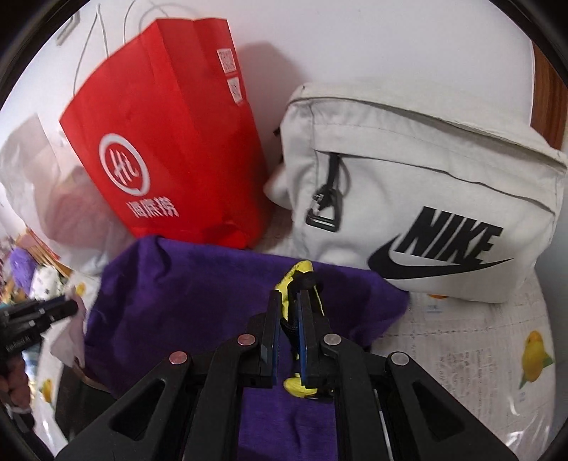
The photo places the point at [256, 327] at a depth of 3 inches.
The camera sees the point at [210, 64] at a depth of 6 inches.
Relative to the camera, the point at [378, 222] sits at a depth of 6 inches.
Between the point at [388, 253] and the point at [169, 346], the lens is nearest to the point at [388, 253].
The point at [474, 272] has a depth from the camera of 5 inches.
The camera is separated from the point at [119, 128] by 6 inches.
